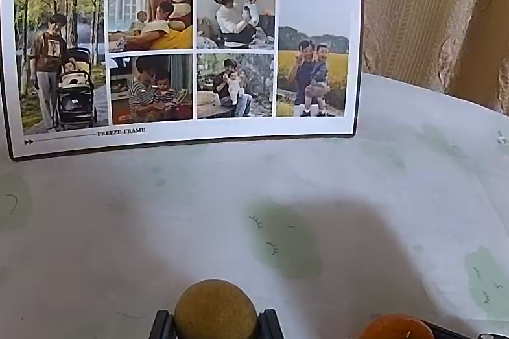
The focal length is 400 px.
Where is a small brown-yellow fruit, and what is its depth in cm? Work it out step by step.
Position in the image: (214, 317)
Endpoints: (174, 324), (257, 324)
Size in the image = 257 - 174 = 83 px
Actual size ≈ 2.4 cm
Distance from the camera = focal length * actual size / size in the image = 400 * 2.4 / 83 = 11.6 cm
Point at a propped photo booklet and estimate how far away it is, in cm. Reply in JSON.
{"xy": [128, 54], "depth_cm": 26.6}
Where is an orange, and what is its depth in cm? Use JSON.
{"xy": [398, 338], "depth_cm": 15.8}
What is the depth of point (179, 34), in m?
0.269
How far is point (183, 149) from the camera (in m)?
0.302
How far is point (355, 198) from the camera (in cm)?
27.6
